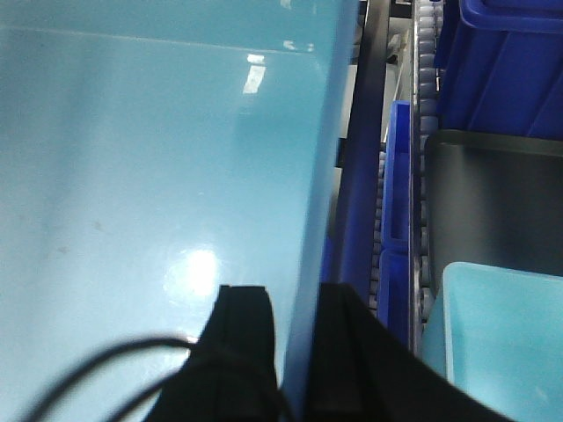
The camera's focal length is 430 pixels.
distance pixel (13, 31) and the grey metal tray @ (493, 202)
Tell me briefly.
roughly 47.3 centimeters
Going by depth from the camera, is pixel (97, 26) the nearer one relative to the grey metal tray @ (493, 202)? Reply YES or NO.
YES
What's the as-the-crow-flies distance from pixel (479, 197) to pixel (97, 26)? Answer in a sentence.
I'd say 43.2 centimeters.
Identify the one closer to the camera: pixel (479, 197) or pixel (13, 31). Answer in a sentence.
Pretty sure it's pixel (13, 31).
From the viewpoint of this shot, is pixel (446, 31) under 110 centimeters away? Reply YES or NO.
YES
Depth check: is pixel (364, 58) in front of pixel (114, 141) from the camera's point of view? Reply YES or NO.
NO
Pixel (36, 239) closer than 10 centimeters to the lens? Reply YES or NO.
NO
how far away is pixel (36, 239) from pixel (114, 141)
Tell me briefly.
Looks like 6.4 centimeters.
